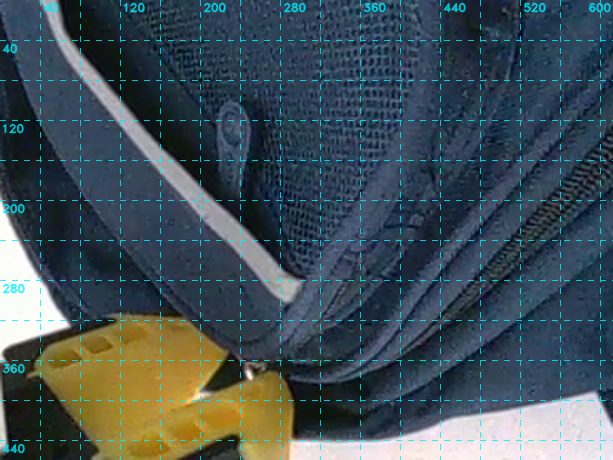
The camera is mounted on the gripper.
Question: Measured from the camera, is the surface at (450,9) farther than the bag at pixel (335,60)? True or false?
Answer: false

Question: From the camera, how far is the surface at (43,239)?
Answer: approximately 12 inches

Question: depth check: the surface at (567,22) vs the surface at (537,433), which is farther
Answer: the surface at (537,433)

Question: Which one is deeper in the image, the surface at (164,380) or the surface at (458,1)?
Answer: the surface at (164,380)

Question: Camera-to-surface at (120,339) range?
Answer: approximately 11 inches

